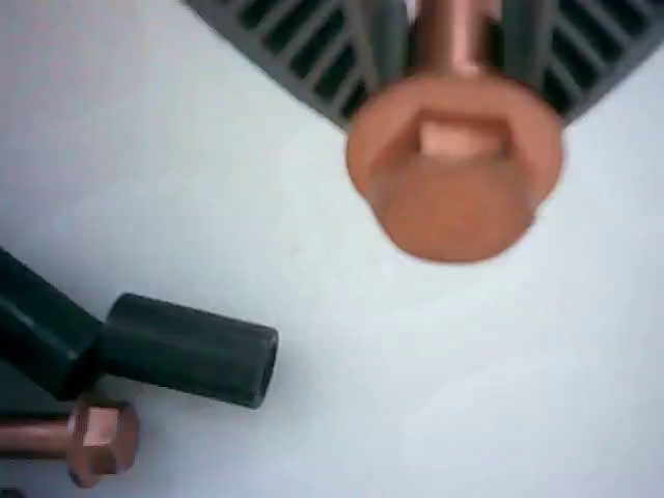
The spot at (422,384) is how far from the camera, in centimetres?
27 centimetres
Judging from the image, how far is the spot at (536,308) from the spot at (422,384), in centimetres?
8 centimetres
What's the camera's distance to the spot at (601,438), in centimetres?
26 centimetres
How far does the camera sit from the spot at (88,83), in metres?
0.25 metres
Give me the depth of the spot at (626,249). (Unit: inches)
10 inches
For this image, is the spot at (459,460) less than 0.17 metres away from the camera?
no
